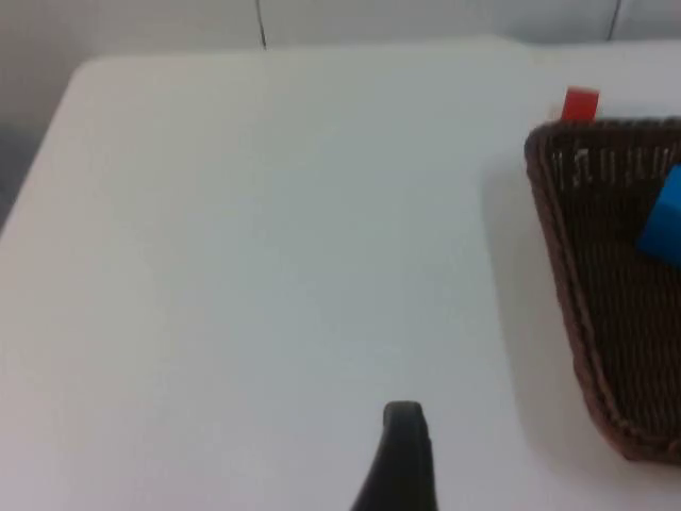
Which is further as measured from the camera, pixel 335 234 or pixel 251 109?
pixel 251 109

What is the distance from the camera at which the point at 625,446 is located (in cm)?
35.4

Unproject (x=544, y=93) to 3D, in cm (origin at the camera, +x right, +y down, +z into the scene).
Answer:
(20.3, -17.7, 67.0)

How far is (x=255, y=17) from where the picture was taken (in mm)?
717

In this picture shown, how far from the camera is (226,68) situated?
2.372 feet

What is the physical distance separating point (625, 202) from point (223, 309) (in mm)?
338

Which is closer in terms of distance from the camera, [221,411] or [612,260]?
[221,411]

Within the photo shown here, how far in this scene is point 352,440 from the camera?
42.6 centimetres

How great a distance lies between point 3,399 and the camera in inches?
17.97

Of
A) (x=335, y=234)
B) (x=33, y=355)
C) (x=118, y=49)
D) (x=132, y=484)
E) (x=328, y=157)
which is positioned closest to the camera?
(x=132, y=484)

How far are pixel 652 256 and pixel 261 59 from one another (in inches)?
18.10

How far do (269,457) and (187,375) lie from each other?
0.089 meters

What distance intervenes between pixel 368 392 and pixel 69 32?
543 mm

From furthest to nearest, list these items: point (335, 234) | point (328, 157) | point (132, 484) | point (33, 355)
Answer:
point (328, 157) > point (335, 234) > point (33, 355) > point (132, 484)

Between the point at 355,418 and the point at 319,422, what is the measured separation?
0.079 ft

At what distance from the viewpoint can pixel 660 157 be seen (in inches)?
20.99

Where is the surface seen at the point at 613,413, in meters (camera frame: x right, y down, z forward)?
(0.148, 0.080, 0.362)

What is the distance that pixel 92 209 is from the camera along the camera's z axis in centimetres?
58.1

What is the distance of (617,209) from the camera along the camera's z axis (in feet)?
1.771

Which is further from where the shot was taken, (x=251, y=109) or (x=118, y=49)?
(x=118, y=49)

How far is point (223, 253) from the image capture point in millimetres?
539

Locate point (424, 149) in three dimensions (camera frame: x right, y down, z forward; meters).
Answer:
(0.075, -0.111, 0.618)

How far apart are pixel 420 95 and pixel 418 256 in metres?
0.223
